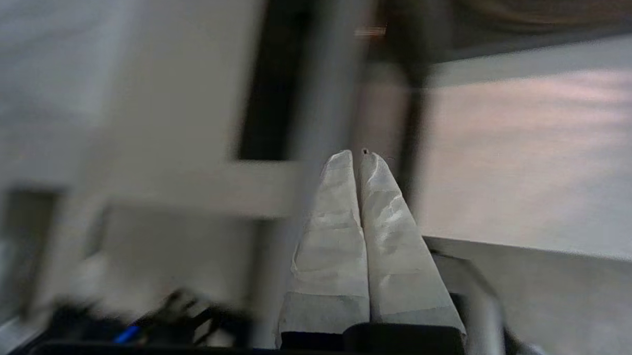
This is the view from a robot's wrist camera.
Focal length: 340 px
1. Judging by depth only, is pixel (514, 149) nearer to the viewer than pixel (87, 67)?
Yes
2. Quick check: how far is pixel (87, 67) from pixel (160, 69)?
Approx. 22.4 cm
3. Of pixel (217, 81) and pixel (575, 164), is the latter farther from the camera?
No
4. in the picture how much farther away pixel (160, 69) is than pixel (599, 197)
Approx. 48.1 cm
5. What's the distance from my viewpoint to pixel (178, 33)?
Approx. 83.1 cm
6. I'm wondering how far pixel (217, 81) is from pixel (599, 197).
Approx. 67.6 cm
